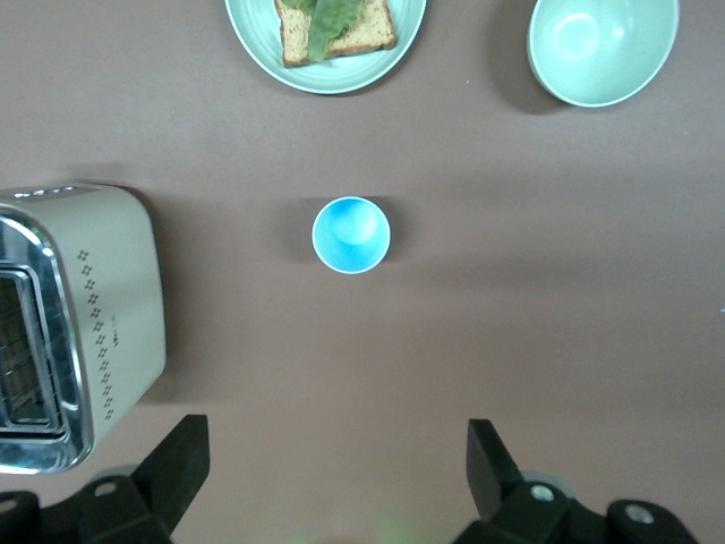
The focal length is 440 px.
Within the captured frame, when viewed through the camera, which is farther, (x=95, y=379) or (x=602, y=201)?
(x=602, y=201)

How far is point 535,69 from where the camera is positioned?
42.2 centimetres

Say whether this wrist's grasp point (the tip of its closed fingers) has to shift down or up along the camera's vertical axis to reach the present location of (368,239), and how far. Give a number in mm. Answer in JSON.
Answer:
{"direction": "up", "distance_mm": 105}

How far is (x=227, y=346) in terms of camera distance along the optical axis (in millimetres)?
557

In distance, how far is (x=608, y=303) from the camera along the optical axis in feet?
1.770

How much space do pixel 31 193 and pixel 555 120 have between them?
20.78 inches

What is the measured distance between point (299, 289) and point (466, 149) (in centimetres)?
25.3

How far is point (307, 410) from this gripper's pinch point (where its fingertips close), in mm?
440

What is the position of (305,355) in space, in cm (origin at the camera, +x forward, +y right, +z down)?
(56.1, -7.8, 10.0)

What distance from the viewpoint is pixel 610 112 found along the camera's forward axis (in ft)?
1.562

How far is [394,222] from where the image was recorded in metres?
0.513

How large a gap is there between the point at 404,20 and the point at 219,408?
0.513 metres

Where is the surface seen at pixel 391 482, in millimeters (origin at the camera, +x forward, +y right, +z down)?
(616, 36, 289)

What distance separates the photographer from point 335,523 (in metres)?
0.638

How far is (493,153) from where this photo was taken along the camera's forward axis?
1.604ft

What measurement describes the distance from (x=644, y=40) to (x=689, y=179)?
0.171 metres

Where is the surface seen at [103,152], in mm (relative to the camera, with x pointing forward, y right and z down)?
(488, -294, -139)

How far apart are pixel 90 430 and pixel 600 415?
0.598 m

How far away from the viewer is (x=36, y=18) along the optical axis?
17.72 inches

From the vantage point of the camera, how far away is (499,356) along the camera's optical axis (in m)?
0.560

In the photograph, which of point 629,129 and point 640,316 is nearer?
point 629,129

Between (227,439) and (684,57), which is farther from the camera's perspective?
(227,439)

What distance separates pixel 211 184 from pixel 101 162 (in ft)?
0.409

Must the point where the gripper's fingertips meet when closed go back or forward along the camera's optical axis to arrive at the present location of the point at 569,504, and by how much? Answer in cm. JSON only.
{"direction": "back", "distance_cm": 6.3}

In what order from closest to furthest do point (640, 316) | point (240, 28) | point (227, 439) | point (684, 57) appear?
point (240, 28) → point (684, 57) → point (640, 316) → point (227, 439)

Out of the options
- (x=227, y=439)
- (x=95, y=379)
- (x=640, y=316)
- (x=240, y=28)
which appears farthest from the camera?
(x=227, y=439)

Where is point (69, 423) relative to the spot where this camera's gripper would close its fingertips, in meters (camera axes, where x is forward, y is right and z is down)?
(0.224, -0.254, 0.068)
